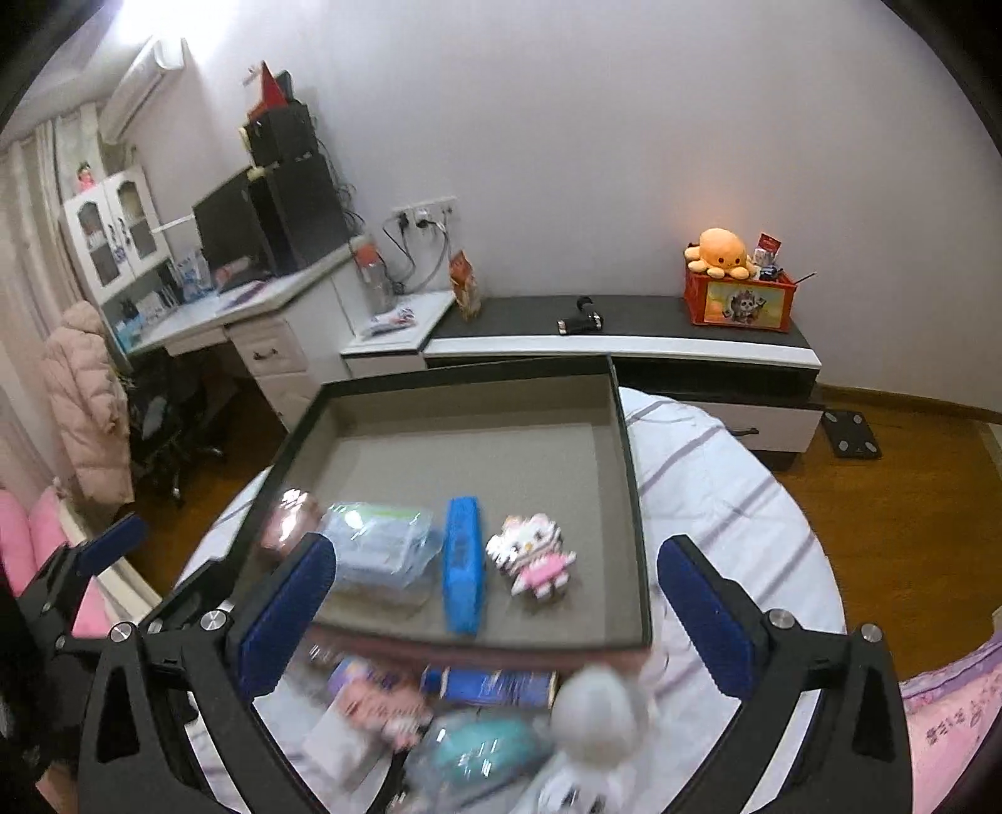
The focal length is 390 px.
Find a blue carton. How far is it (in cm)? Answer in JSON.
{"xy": [488, 682], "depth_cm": 18.3}
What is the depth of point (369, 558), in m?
0.233
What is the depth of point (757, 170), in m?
0.764
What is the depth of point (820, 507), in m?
0.866
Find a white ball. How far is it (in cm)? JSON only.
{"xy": [593, 706], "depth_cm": 12.6}
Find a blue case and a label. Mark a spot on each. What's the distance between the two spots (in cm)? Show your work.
Blue case: at (463, 563), depth ≈ 23.6 cm
Label: at (382, 551), depth ≈ 23.6 cm
Difference across the image ≈ 5.3 cm
Depth difference = 23.6 − 23.6 = 0.0 cm
Distance = √(difference across the image² + depth difference²) = √(5.3² + 0.0²) = 5.3 cm
